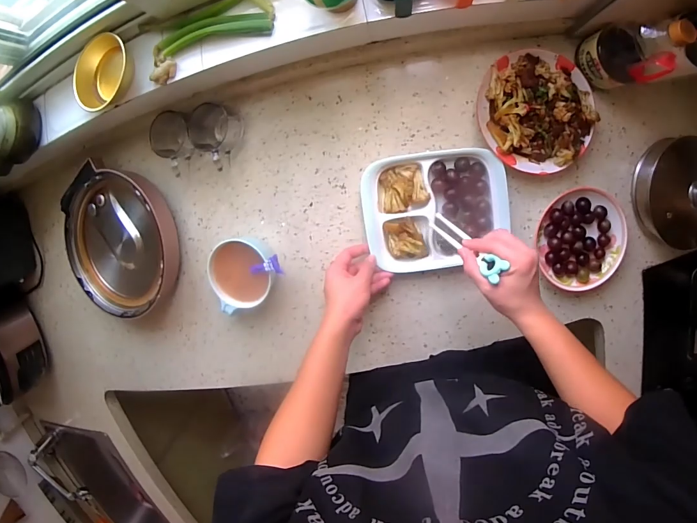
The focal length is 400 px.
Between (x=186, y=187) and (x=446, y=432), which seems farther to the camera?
(x=186, y=187)

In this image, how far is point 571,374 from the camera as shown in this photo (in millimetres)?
420

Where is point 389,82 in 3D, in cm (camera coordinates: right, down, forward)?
(5.9, -28.5, 58.8)

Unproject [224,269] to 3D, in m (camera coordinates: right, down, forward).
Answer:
(-0.213, 0.019, 0.656)

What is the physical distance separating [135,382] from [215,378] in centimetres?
23.3

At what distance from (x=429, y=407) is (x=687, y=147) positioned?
2.035 ft

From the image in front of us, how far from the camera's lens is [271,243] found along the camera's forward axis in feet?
2.25

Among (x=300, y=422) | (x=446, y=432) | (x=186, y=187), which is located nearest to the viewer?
(x=446, y=432)

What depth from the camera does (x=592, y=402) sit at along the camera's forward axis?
1.291 ft

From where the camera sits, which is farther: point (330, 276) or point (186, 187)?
point (186, 187)

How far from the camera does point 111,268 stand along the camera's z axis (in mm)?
710

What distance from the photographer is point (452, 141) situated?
60.3 centimetres

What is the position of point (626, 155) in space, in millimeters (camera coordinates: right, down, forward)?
(494, -181, 562)

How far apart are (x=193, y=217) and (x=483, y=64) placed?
1.911ft

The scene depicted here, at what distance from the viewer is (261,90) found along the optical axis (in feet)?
2.00

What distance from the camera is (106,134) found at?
2.022 feet

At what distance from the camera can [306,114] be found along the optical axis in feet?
2.04

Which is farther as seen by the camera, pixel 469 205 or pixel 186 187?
pixel 186 187

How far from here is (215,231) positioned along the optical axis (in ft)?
2.28

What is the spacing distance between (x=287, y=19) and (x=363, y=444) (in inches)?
21.33

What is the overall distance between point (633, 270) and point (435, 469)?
58.1 cm

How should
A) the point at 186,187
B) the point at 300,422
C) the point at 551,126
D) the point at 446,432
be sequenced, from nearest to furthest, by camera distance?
1. the point at 446,432
2. the point at 300,422
3. the point at 551,126
4. the point at 186,187

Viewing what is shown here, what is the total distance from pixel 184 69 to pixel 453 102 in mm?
426
